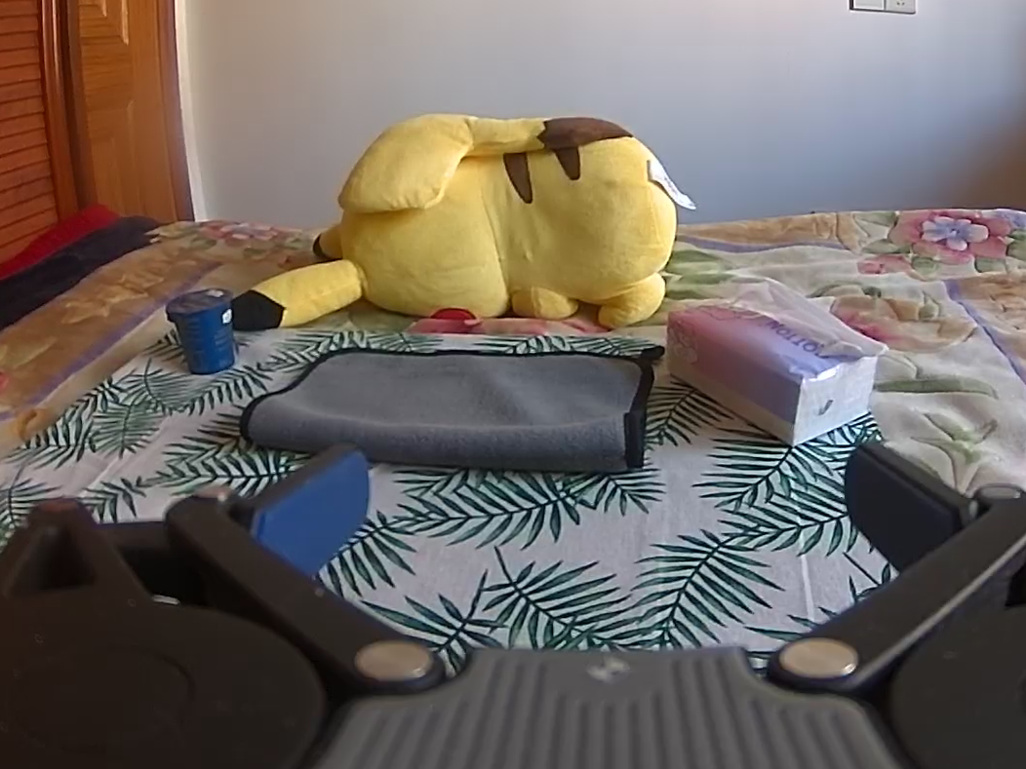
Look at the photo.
1. If every pixel's x were replaced by width minus x, which side would the pink tissue pack at pixel [771, 355] land on, right or left?
left
2. After spinning the image half a turn, is the pink tissue pack at pixel [771, 355] on the right-hand side?
no
